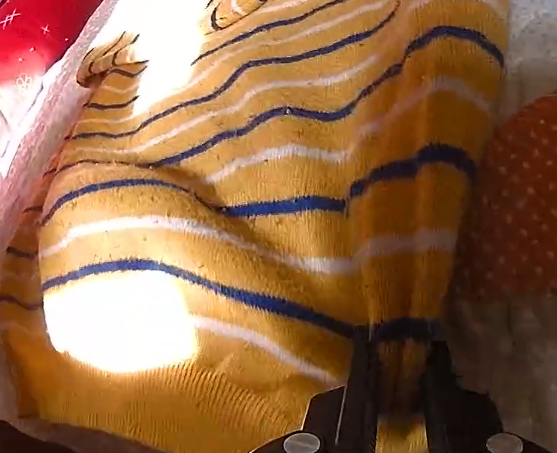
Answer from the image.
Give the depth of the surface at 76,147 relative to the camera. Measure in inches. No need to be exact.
About 12 inches
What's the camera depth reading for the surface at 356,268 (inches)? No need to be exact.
About 5 inches
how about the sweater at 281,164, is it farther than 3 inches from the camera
Yes
